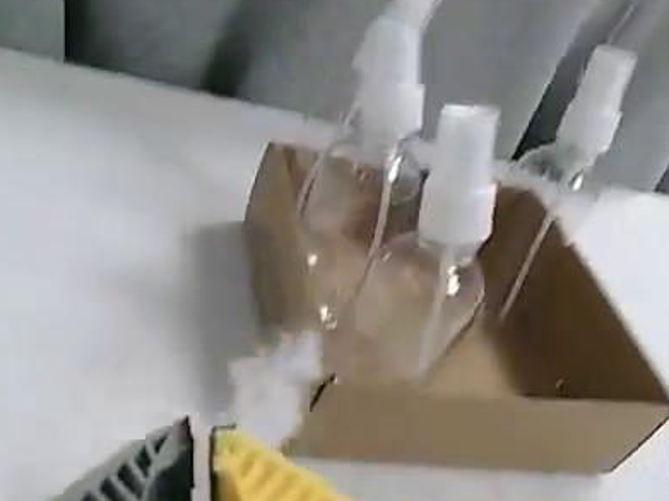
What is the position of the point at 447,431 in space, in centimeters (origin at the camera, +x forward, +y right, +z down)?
(30.6, 4.4, 7.1)

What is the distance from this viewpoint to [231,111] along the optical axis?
50.2 cm

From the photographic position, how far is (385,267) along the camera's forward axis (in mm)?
264

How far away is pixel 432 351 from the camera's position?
28.0 centimetres

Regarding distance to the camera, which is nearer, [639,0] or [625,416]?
[625,416]

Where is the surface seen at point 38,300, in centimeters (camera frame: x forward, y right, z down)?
(32.4, -12.8, 2.1)

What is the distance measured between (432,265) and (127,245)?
0.175m

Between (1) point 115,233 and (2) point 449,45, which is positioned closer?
(1) point 115,233

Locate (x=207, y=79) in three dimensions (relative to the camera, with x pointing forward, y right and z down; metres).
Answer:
(0.501, -0.082, -0.111)

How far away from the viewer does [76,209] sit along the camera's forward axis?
37.8cm

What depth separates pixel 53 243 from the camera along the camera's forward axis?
13.93 inches

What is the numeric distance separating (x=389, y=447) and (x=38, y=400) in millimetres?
138

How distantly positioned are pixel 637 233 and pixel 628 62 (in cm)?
23.5

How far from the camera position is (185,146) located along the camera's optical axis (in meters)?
0.455

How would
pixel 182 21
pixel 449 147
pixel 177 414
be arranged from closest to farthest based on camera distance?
1. pixel 449 147
2. pixel 177 414
3. pixel 182 21

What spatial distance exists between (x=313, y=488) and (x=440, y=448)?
217mm

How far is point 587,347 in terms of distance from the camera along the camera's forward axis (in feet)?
1.202

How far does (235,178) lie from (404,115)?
0.171 meters

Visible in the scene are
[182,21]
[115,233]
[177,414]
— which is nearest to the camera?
[177,414]

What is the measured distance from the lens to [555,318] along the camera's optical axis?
391 millimetres

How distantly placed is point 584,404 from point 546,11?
0.861 ft

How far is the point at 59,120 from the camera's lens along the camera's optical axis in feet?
1.424
